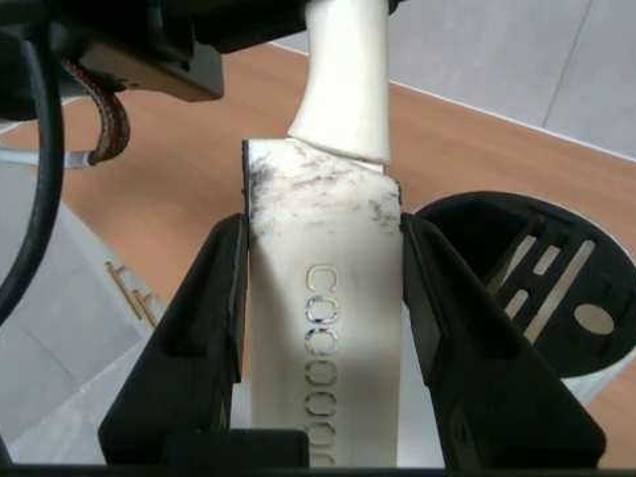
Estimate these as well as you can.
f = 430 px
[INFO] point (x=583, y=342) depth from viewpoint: 24.0 centimetres
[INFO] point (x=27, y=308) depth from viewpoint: 100.0 centimetres
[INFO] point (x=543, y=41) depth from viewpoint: 62.2 centimetres
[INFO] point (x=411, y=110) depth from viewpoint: 78.9 centimetres
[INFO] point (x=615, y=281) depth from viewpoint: 26.0 centimetres
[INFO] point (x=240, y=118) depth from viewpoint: 87.0 centimetres
